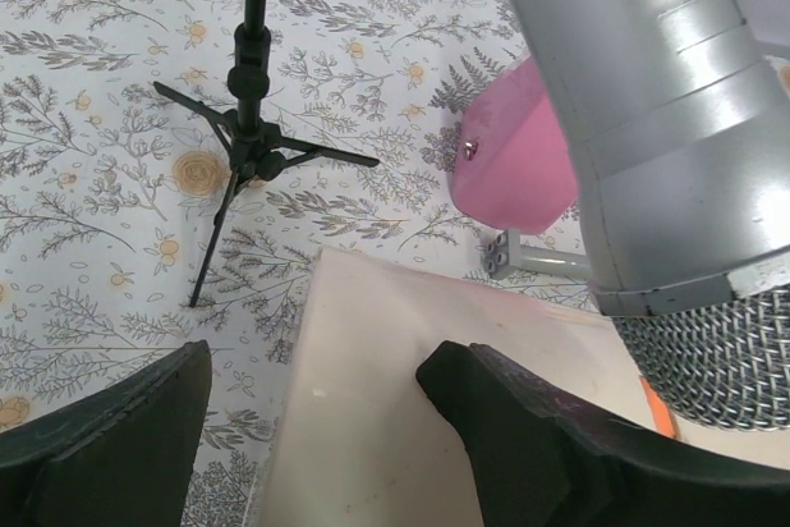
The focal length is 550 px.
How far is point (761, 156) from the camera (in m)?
0.09
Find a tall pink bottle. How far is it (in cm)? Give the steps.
Position in the image: (513, 178)
Opposite edges: (480, 95), (533, 234)
Apparent size = √((533 − 480)² + (234 − 95)²) = 149 px
Actual size ≈ 12.0 cm
Depth = focal length × actual size / apparent size = 550 × 12.0 / 149 = 44.3 cm
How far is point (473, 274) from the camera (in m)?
0.44
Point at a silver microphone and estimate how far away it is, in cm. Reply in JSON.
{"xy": [728, 211], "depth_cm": 8.9}
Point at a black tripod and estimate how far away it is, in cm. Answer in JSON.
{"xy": [249, 137], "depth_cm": 35.8}
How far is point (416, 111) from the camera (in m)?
0.48
